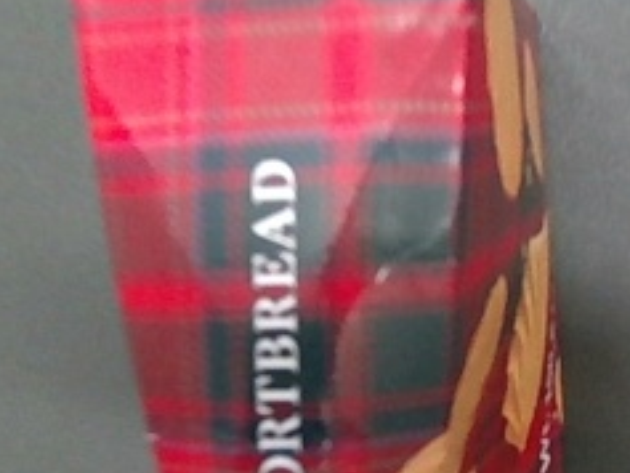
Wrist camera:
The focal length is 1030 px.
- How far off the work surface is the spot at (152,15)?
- 4.1 inches
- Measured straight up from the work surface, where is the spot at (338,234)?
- 4.1 inches
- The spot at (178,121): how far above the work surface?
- 4.1 inches
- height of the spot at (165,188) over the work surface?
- 4.2 inches
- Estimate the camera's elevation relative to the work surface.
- 8.0 inches
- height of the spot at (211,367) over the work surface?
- 4.2 inches
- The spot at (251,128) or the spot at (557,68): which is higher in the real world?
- the spot at (251,128)
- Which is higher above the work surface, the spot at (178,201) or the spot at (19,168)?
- the spot at (178,201)
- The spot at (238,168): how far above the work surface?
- 4.1 inches
